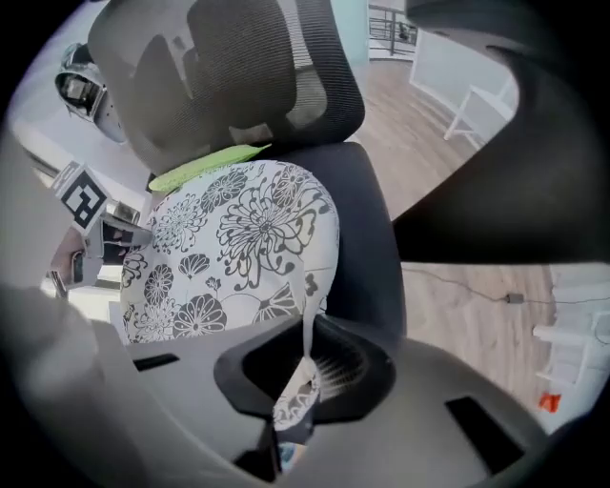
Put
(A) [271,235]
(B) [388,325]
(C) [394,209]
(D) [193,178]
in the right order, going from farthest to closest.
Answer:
(C) [394,209], (D) [193,178], (A) [271,235], (B) [388,325]

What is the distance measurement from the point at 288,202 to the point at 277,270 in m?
0.074

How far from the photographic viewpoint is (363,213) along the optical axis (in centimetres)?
15.4

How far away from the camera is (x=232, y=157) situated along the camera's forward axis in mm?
238

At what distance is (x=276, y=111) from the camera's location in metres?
0.178

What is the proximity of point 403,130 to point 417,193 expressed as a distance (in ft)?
1.743

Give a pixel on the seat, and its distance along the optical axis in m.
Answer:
(367,238), 0.144 m

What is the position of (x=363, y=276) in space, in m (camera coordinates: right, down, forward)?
(0.055, 0.031, 0.132)

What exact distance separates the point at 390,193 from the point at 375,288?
663 millimetres

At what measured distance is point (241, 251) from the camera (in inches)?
6.17

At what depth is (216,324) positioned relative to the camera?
0.141 metres

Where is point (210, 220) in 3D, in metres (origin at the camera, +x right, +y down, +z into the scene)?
(-0.147, -0.037, 0.193)

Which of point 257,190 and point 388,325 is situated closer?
point 388,325

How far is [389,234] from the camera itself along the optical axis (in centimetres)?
14.0

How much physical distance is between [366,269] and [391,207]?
0.609 m

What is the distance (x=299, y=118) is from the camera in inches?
7.43

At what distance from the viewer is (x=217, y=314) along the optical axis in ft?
0.472

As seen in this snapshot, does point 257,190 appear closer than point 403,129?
Yes
